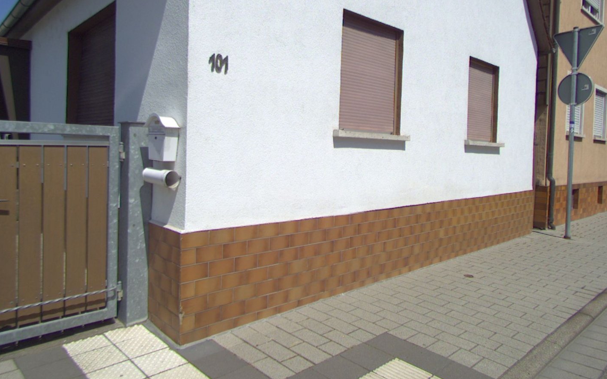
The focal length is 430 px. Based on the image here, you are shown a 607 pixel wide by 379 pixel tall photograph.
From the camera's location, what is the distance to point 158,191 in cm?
352

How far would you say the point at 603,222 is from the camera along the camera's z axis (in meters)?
10.1

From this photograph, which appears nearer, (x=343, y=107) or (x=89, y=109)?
(x=343, y=107)

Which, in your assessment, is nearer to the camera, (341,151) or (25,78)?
(341,151)

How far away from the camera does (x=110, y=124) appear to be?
10.8 ft

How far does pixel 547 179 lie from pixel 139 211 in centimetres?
845

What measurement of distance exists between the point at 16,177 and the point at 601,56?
13.5 meters

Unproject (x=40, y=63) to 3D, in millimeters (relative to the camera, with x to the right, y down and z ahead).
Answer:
(-4180, -1930, 6473)

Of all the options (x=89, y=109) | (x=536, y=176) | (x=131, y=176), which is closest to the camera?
(x=131, y=176)

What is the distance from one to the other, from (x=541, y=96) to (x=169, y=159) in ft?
27.4

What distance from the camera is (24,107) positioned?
6.89 metres

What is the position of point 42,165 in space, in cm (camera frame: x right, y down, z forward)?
(-190, -17, 302)

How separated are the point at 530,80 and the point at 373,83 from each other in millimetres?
4688

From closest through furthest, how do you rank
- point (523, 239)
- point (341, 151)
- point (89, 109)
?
point (341, 151)
point (89, 109)
point (523, 239)

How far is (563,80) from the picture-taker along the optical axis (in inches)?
323

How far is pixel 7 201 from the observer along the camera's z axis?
291 centimetres

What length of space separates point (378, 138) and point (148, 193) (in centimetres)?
256

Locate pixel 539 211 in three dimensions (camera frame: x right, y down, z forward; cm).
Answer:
(487, 43, 904)

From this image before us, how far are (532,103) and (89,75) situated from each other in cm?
754

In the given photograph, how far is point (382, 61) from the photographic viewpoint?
4849 millimetres

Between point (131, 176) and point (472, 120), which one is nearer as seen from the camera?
point (131, 176)

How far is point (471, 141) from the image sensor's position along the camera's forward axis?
6.21 meters

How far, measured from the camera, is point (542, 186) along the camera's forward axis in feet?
29.5
